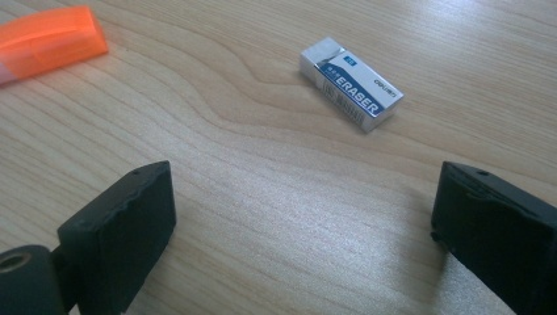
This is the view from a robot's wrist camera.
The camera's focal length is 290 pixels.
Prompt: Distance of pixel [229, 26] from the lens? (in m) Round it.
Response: 0.15 meters

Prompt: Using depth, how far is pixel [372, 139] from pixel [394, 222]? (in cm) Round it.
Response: 3 centimeters

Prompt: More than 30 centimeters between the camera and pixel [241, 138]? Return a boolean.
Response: false

